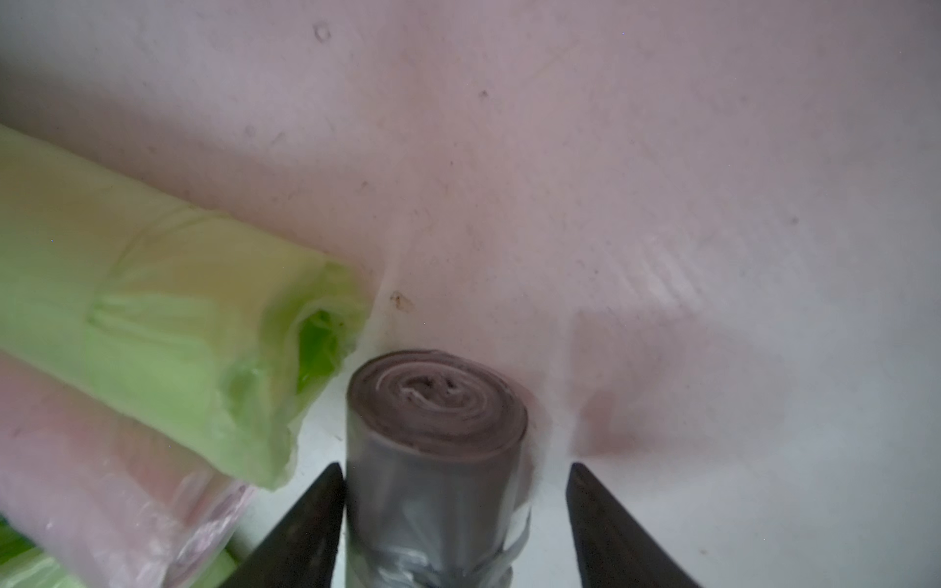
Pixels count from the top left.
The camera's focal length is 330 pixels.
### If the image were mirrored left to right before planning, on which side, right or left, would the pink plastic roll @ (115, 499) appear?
Right.

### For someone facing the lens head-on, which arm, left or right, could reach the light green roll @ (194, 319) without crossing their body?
Right.

